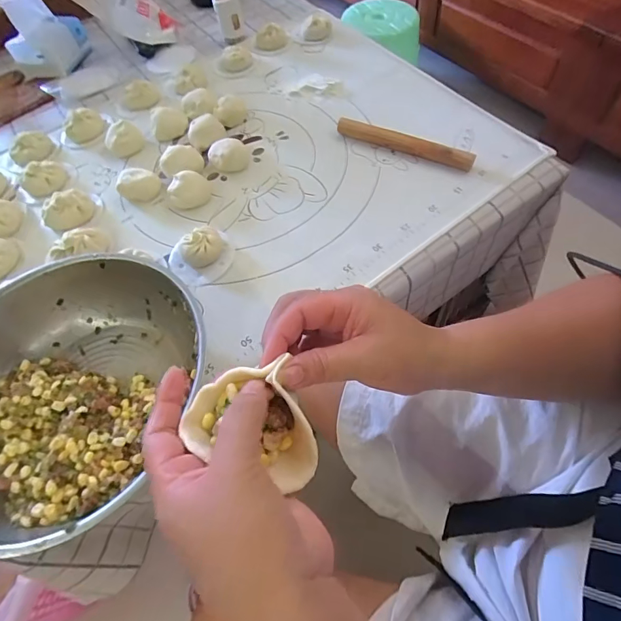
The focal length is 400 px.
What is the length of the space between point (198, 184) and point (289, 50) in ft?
1.28

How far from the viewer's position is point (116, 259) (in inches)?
17.71

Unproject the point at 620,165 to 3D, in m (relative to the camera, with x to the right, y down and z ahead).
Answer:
(0.865, -0.407, 1.041)

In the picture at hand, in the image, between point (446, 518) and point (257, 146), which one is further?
point (257, 146)

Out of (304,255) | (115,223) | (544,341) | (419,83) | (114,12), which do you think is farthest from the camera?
(114,12)

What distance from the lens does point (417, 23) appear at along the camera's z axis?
108.5 centimetres

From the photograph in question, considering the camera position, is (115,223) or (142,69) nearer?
(115,223)

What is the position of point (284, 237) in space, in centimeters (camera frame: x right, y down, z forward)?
(-3.3, -10.1, 53.0)

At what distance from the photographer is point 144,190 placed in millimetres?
579

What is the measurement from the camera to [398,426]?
0.35m

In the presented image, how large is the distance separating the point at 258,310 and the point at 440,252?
23.8 centimetres

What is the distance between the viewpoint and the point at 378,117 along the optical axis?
73.0 centimetres

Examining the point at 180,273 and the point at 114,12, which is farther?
the point at 114,12

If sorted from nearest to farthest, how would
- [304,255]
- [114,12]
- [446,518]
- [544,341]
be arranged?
1. [544,341]
2. [446,518]
3. [304,255]
4. [114,12]

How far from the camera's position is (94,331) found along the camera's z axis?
1.629 ft

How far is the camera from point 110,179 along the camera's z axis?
0.62 m

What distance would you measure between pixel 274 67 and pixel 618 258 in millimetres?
1030

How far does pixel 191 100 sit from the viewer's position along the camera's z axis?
631 millimetres

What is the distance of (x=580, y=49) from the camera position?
914mm

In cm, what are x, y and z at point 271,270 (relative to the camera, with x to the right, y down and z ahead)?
(-4.7, -5.4, 50.8)

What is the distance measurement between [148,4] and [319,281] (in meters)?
0.72

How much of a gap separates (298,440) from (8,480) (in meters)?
0.31

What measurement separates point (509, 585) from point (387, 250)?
1.136ft
